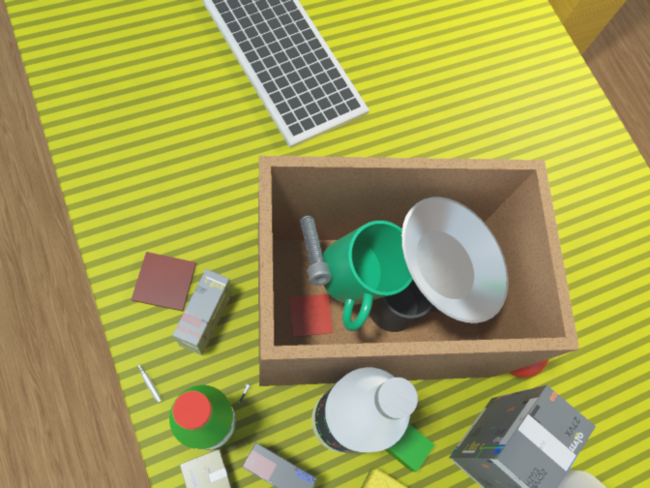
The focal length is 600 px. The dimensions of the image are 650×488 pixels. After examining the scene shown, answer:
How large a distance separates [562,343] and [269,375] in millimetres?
296

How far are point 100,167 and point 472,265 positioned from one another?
0.502 meters

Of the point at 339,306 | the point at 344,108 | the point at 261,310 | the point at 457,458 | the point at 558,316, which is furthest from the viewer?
the point at 344,108

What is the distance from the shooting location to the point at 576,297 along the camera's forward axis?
0.816 meters

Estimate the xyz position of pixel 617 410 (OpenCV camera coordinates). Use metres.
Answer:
(0.383, 0.217, 0.770)

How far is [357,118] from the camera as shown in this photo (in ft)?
2.848

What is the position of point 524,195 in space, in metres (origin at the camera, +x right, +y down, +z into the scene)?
(0.219, -0.054, 0.647)

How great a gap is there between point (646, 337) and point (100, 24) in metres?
0.892

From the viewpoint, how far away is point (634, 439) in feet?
2.492

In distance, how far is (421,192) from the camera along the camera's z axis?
0.663 metres

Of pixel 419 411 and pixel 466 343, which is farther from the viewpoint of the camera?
pixel 419 411

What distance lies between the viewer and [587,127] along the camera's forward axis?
91.3 cm

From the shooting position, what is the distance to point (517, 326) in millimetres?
668

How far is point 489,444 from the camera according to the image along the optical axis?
0.628m

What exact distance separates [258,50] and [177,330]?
434 millimetres

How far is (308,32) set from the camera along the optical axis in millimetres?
892

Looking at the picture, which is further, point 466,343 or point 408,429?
point 408,429

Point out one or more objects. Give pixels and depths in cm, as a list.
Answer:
- bottle (198, 414): 49.3 cm
- bolt (316, 259): 64.4 cm
- plug (150, 384): 71.0 cm
- block (411, 448): 69.7 cm
